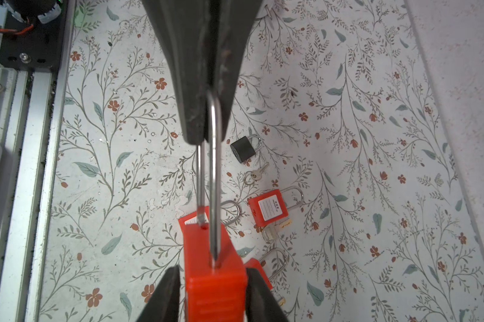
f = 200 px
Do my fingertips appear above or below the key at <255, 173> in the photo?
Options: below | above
below

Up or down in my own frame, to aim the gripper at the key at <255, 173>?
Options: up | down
down

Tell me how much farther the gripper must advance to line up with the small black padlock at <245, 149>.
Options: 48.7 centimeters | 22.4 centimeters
22.4 centimeters

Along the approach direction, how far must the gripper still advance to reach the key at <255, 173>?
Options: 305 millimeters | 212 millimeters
212 millimeters

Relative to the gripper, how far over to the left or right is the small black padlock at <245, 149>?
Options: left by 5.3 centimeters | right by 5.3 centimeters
right by 5.3 centimeters

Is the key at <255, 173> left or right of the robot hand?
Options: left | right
right

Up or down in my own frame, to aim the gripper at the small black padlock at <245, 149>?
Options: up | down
down

